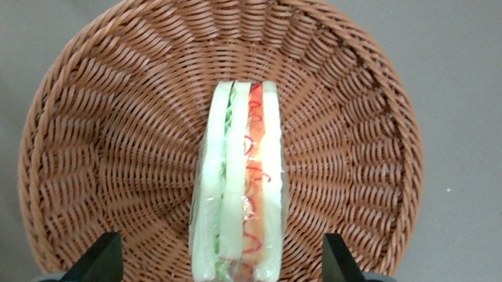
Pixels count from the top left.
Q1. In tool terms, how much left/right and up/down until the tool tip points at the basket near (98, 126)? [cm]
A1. left by 11.1, then up by 3.5

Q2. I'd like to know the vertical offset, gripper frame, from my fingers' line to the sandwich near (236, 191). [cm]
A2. up by 0.9

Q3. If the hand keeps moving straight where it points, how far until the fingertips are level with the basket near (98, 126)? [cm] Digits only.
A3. 12.2

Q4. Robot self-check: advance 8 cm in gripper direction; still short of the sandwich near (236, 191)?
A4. nope

